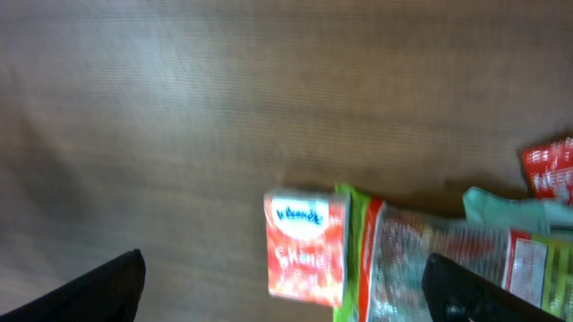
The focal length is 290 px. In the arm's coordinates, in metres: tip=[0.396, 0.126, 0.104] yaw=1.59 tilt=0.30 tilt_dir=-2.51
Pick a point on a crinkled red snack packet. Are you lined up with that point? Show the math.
Crinkled red snack packet: at (548, 160)
Going straight down, the gripper lands at: (312, 180)
Error right in the image ≈ 0.137 m
Error up in the image ≈ 0.021 m
Image right, in the arm's axes = (cos(yaw), sin(yaw)) = (cos(1.59), sin(1.59)) = (-0.019, 1.000)
Image up, in the arm's axes = (-sin(yaw), cos(yaw)) = (-1.000, -0.019)
Move = error right × image right + error up × image up = 0.137 × (-0.019, 1.000) + 0.021 × (-1.000, -0.019) = (-0.024, 0.137) m
Goal = tip + move = (0.396, 0.126) + (-0.024, 0.137) = (0.372, 0.263) m
Length of the move = √((-0.024)² + 0.137²) = 0.139 m
Lined up (within 0.02 m)? 0.139 ≥ 0.02, so no
